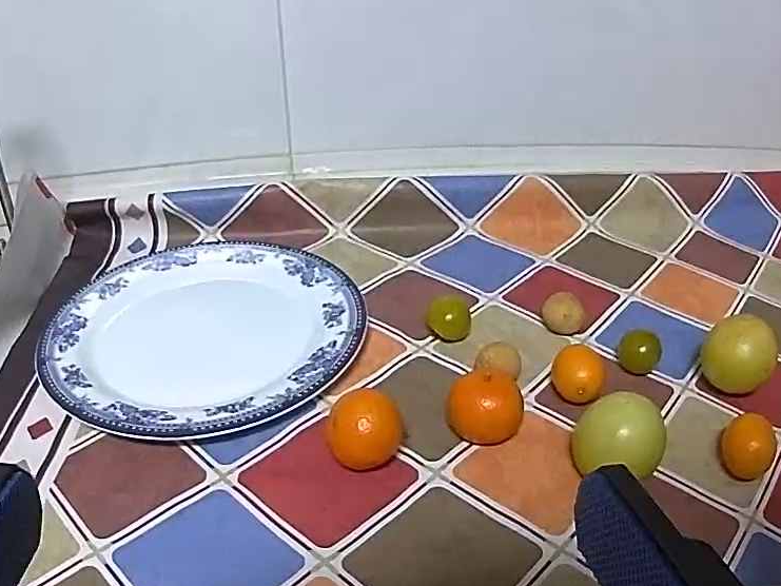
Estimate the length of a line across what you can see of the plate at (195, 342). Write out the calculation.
Real span ≈ 21.2 cm
Edge pixels: (41, 378), (362, 305)
Span in pixels = sqrt((362 - 41)^2 + (378 - 305)^2) = 329 px
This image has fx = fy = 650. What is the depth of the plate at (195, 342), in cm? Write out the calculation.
Distance from the camera = focal length * real span / span in pixels = 650 * 21.2 / 329 = 41.9 cm
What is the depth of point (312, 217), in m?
0.53
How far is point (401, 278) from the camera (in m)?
0.47
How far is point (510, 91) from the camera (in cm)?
50.9
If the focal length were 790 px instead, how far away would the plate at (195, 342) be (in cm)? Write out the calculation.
Distance from the camera = focal length * real span / span in pixels = 790 * 21.2 / 329 = 50.9 cm
